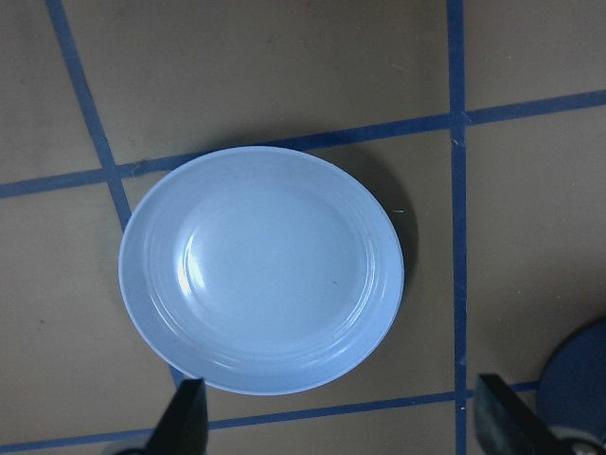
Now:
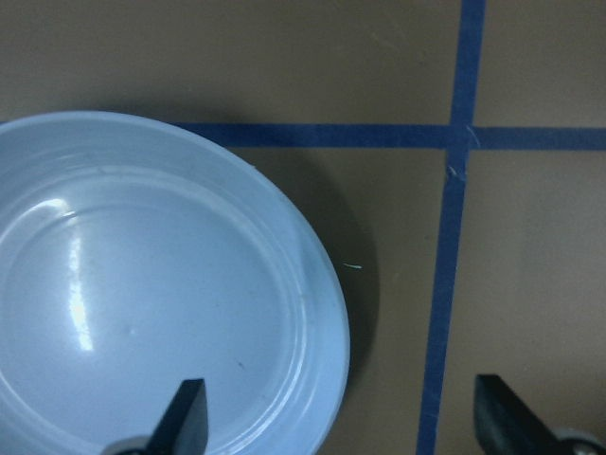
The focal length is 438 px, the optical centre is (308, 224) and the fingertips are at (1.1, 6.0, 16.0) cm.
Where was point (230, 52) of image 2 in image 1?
[304, 92]
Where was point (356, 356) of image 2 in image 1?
[408, 267]
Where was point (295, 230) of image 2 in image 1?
[360, 195]
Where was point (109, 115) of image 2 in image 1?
[241, 148]
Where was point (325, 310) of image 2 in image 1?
[384, 242]
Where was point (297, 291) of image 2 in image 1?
[365, 232]
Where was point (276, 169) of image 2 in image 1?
[342, 158]
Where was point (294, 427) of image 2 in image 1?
[374, 316]
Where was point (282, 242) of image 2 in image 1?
[352, 203]
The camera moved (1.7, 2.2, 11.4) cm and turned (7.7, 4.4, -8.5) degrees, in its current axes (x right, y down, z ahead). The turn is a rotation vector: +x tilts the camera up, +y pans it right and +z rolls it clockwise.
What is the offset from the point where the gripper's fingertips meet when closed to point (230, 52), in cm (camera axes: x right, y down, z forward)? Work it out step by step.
In image 1: (304, 92)
Lens distortion: small
With the camera's turn undone = (304, 92) rotated by (-7.7, -4.4, 8.5) degrees = (286, 152)
Parallax in y = 152 - 52 = 100 px
Pixels from centre = 152 - 224 = -72 px
Depth = (focal length · move down - pixels from centre · move ahead) / parallax = (438 · 2.2 - (-72) · 11.4) / 100 = (963.6 - (-820.8)) / 100 = 1784.4 / 100 = 17.8 cm
Right of the camera = (x - centre x) · depth / focal length = (230 - 308) · 17.8 / 438 = -3.2 cm
Down from the camera = (y - centre y) · depth / focal length = (52 - 224) · 17.8 / 438 = -7.0 cm
From the fingertips = (right, down, depth) - fingertips = (-3.2, -7.0, 17.8) - (1.1, 6.0, 16.0) = (-4.3, -13.0, 1.8) cm
Would closing now pinch that exact spot? no
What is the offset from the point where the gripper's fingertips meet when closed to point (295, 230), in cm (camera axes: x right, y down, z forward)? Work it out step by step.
In image 1: (360, 195)
Lens distortion: small
With the camera's turn undone = (360, 195) rotated by (-7.7, -4.4, 8.5) degrees = (326, 259)
Parallax in x = 326 - 295 = 31 px
Pixels from centre = 326 - 308 = 18 px
Depth = (focal length · move right - pixels from centre · move ahead) / parallax = (438 · 1.7 - 18 · 11.4) / 31 = (744.6 - 205.2) / 31 = 539.4 / 31 = 17.4 cm
Right of the camera = (x - centre x) · depth / focal length = (295 - 308) · 17.4 / 438 = -0.5 cm
Down from the camera = (y - centre y) · depth / focal length = (230 - 224) · 17.4 / 438 = 0.2 cm
From the fingertips = (right, down, depth) - fingertips = (-0.5, 0.2, 17.4) - (1.1, 6.0, 16.0) = (-1.6, -5.8, 1.4) cm
Would closing now pinch that exact spot? no
